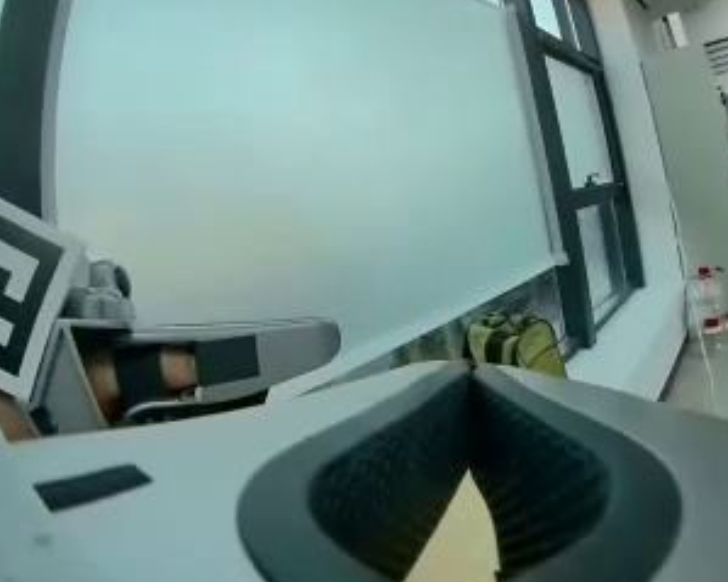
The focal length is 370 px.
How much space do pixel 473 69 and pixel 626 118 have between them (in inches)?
49.98

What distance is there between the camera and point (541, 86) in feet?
4.227

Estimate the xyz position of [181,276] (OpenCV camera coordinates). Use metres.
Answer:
(-0.365, -0.016, 0.756)

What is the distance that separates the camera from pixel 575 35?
1.706 metres

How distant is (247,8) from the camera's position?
75.5 cm

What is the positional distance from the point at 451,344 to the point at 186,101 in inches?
38.63

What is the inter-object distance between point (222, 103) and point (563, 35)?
7.031ft

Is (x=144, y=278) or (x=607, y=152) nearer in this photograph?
(x=144, y=278)

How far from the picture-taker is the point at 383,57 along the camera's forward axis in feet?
3.164

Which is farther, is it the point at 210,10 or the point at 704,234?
the point at 704,234

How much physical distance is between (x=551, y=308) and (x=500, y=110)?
886 mm

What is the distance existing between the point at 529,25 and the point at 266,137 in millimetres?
1318

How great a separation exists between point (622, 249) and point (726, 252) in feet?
2.104

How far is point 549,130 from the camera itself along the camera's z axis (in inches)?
51.88

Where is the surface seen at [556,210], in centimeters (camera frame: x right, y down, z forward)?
(79.5, -31.2, 136.9)

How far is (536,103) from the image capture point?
1299mm

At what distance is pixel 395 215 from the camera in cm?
101.5

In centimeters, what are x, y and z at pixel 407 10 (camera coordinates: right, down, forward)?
(9.4, -92.0, 99.9)

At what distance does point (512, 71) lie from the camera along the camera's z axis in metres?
1.296

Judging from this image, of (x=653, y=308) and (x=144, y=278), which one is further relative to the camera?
(x=653, y=308)

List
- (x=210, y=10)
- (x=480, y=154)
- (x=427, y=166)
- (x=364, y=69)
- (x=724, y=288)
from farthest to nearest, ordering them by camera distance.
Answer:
(x=724, y=288)
(x=480, y=154)
(x=427, y=166)
(x=364, y=69)
(x=210, y=10)

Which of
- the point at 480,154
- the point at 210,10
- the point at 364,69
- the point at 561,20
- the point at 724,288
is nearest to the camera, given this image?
the point at 210,10

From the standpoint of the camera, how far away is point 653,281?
1791 millimetres
